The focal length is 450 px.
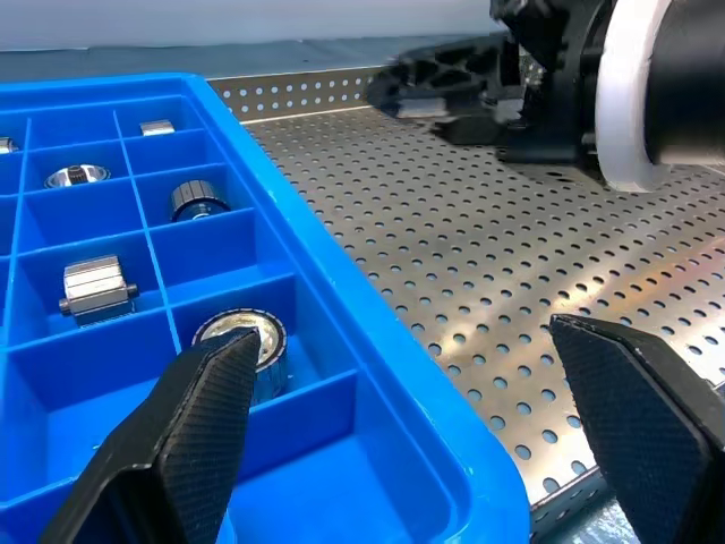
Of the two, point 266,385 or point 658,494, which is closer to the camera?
point 658,494

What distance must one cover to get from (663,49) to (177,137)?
0.857 ft

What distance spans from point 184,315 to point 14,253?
0.259 feet

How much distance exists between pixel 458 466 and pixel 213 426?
0.060 m

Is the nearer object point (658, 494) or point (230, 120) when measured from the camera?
point (658, 494)

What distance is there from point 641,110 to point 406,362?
8.6 centimetres

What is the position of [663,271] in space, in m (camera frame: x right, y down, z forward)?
(0.191, -0.003, 0.283)

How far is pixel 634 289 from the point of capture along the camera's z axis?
0.887ft

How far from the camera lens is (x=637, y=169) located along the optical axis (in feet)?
0.363

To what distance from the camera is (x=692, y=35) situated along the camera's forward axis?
100mm

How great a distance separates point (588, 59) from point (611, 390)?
82mm

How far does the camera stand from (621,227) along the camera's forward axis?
31.8cm

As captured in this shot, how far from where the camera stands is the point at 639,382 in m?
0.072

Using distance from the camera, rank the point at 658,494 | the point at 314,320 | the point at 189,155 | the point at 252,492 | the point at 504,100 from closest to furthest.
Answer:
the point at 658,494, the point at 504,100, the point at 252,492, the point at 314,320, the point at 189,155

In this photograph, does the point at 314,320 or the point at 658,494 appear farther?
the point at 314,320

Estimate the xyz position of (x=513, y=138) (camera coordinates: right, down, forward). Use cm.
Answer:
(4.2, -3.9, 12.6)

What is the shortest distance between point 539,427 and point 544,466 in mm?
18

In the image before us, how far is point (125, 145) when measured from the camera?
26.6 cm

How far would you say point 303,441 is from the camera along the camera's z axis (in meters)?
0.153

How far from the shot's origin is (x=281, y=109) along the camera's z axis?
1.403 feet

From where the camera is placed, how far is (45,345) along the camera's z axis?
0.147 metres

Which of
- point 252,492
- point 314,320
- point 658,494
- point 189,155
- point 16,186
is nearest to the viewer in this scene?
point 658,494

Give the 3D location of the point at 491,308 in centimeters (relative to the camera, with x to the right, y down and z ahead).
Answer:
(6.8, 1.8, 24.1)
